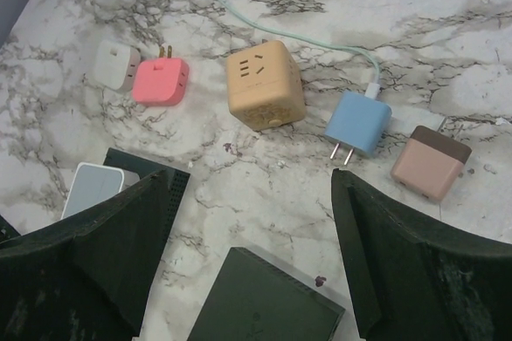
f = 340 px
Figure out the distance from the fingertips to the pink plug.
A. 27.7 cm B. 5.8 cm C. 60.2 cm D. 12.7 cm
A
